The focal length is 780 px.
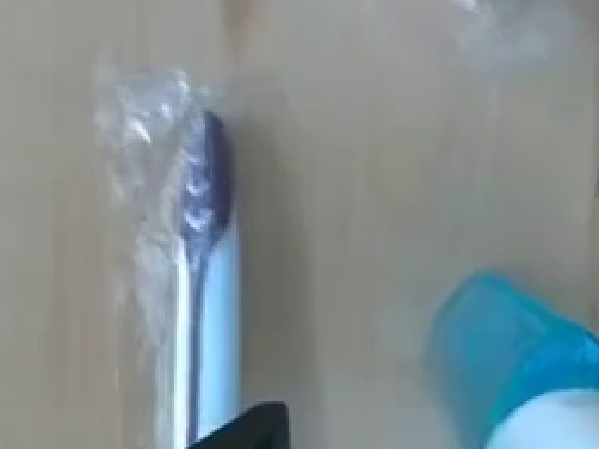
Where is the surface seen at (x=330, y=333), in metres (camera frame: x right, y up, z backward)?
(0.007, -0.022, -0.157)

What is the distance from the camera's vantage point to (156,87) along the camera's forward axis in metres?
0.16

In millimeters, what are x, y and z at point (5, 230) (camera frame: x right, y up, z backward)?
(-56, -2, -160)

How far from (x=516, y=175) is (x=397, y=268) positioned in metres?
0.03

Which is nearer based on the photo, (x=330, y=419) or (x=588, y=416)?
(x=588, y=416)

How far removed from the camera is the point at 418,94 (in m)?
0.15

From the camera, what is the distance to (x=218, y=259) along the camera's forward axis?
0.503 ft

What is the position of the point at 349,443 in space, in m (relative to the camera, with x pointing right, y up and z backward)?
(0.011, -0.046, -0.158)

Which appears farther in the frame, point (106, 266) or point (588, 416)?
point (106, 266)

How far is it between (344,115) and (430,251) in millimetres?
32

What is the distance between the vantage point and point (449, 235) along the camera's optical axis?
15.5 cm

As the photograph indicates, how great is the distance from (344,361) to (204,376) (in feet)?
0.09

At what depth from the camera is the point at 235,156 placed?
156 mm

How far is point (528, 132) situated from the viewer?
0.15 metres

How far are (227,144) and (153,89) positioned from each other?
1.7cm

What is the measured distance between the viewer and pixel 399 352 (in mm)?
157

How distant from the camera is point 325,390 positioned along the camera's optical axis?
15.8cm

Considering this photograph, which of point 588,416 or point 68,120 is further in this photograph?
point 68,120

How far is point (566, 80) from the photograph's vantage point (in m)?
0.15
